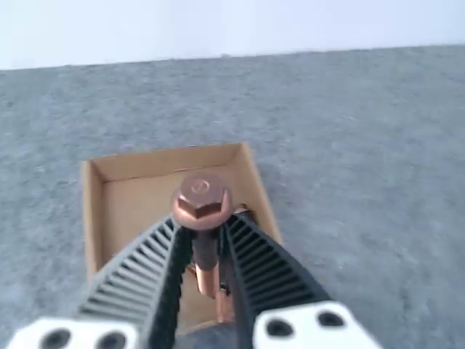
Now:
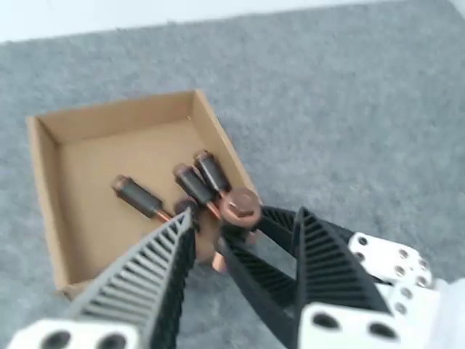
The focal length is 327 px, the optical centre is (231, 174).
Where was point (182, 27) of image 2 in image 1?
[232, 62]
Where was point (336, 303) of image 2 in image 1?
on the gripper
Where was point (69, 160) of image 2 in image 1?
[115, 199]
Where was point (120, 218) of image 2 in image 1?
hidden
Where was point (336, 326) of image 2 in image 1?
on the gripper
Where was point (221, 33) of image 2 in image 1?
[270, 71]
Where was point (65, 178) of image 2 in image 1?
[110, 217]
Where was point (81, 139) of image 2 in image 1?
[128, 179]
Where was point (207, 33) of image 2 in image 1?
[257, 70]
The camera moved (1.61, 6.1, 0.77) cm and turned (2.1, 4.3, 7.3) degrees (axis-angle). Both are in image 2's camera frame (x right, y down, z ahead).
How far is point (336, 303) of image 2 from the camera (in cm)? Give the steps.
In image 1: it moves with the camera, so can't triangulate
Estimated depth ≈ 8.3 cm
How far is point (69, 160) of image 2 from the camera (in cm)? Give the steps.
In image 1: (115, 199)
Lens distortion: small
Without the rotation = (115, 199) rotated by (-2.1, -4.3, -7.3) degrees = (91, 229)
Parallax in y = 229 - 160 = 69 px
Pixels from centre = 229 - 174 = 55 px
Depth = (focal length × move down - pixels from centre × move ahead) / parallax = (327 × 6.1 - 55 × 0.77) / 69 = (1994.7 - 42.35) / 69 = 1952.35 / 69 = 28.3 cm
